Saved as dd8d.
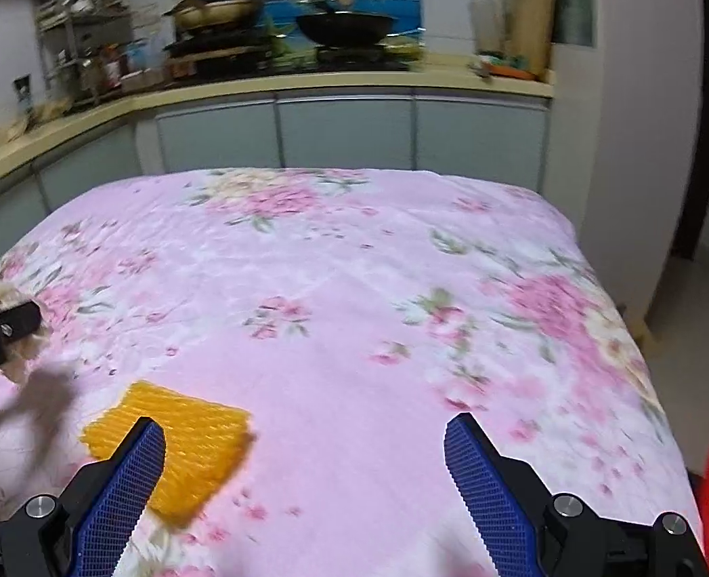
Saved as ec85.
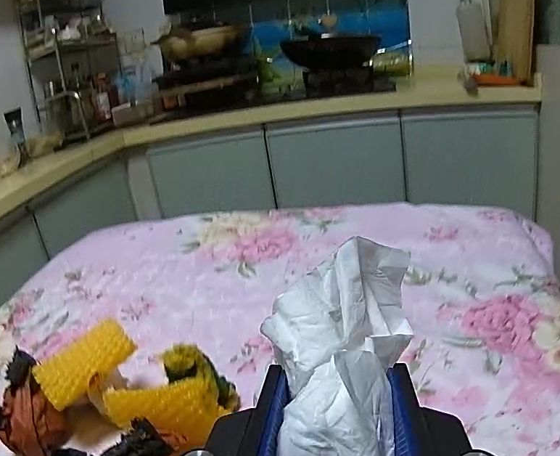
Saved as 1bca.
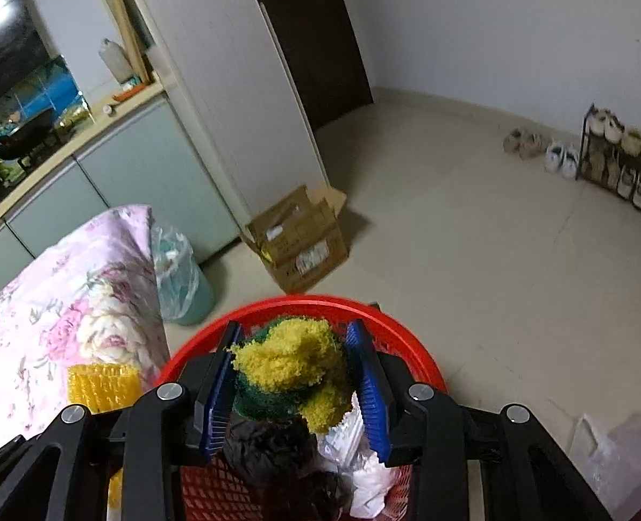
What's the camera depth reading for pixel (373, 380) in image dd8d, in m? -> 0.232 m.
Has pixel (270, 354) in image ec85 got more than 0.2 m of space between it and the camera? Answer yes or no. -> Yes.
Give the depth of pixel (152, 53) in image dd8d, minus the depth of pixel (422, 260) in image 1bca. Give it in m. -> 0.201 m.
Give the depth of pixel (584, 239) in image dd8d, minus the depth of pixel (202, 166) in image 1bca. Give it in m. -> -0.238 m.
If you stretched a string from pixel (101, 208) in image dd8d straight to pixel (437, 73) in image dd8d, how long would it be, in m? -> 0.889 m.
